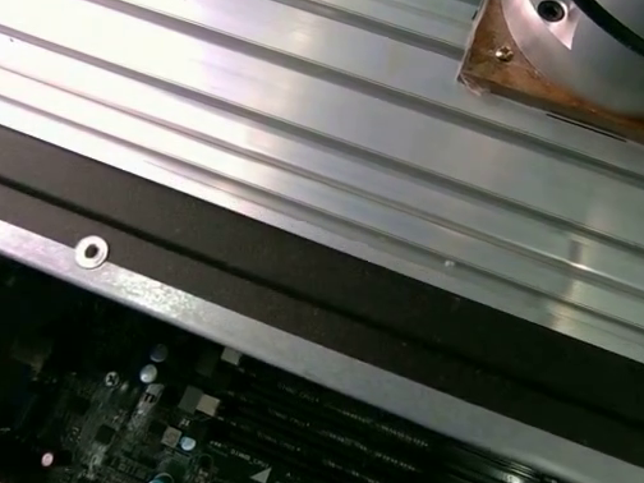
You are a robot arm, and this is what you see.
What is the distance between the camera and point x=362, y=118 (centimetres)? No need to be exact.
23 centimetres
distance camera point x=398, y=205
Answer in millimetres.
227 millimetres
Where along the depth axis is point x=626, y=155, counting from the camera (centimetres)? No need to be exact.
23 centimetres
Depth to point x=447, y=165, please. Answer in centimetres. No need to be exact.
23 centimetres
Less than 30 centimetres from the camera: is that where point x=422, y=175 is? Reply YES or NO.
YES
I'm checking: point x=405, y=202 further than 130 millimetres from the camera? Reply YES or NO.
YES
